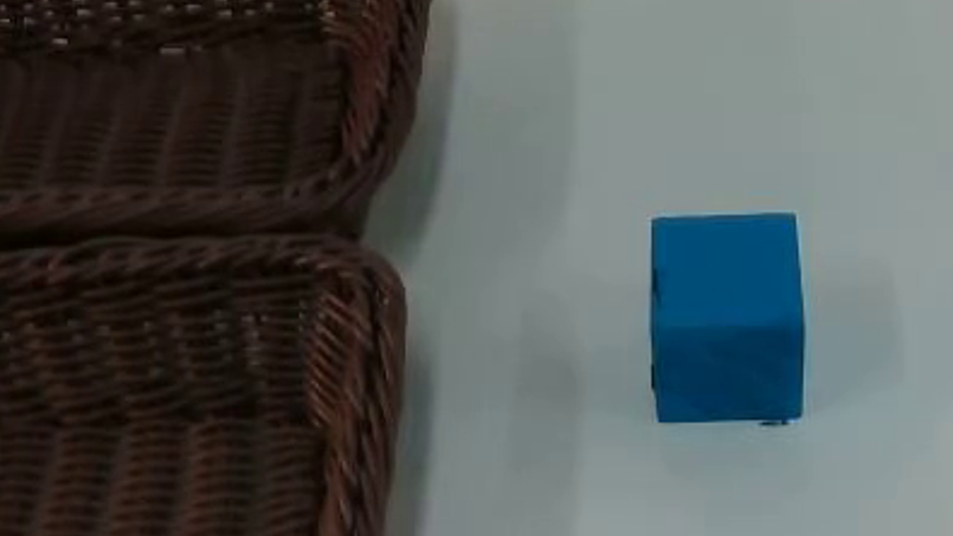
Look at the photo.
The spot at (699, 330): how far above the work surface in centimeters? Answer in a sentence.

It's 4.5cm up.

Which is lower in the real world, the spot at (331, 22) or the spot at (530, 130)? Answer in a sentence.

It's the spot at (530, 130).

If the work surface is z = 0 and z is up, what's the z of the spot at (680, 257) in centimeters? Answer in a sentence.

Its height is 4.8cm.

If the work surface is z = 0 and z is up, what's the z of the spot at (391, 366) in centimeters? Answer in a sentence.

Its height is 6.3cm.

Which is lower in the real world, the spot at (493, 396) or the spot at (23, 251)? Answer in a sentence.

The spot at (493, 396) is lower.

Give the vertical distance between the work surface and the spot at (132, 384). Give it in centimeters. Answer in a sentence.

Its height is 2.2cm.

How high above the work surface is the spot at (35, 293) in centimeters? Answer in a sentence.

It's 5.5cm up.

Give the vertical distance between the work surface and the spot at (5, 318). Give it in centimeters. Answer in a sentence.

Its height is 4.7cm.

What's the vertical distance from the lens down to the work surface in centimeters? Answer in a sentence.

The camera is at 38.0cm.

